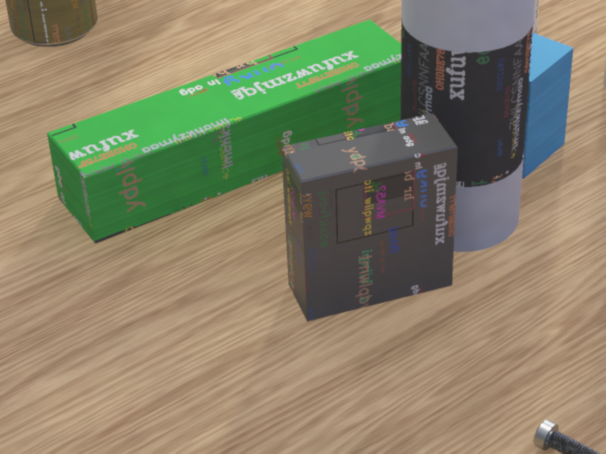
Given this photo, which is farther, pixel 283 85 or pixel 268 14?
pixel 268 14

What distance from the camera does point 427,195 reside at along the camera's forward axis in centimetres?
67.2

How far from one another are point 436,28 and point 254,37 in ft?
0.83

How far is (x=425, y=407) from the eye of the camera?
65.0 centimetres

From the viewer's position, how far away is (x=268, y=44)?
88.7cm

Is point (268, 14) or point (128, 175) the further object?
point (268, 14)

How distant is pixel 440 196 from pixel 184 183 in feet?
0.48

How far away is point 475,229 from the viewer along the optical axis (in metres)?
0.72

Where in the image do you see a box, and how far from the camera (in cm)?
(222, 129), 74.9 cm

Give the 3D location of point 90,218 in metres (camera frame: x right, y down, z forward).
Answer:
(-0.105, -0.004, 0.735)

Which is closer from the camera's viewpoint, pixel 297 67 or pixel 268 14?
pixel 297 67

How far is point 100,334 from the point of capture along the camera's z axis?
0.69 metres

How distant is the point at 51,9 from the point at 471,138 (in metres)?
0.30

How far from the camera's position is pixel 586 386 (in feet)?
2.16

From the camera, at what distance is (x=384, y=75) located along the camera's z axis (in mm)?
789

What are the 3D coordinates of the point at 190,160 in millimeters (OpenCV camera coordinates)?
(-56, -33, 749)

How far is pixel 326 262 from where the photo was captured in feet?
2.22

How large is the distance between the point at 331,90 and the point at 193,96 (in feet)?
0.23
